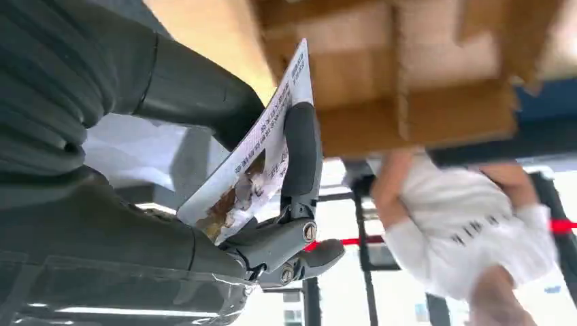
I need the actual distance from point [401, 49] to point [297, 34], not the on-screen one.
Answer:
88 millimetres
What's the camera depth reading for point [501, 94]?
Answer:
272 millimetres
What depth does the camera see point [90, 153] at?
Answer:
2135 millimetres
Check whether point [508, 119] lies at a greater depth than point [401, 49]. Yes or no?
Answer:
yes
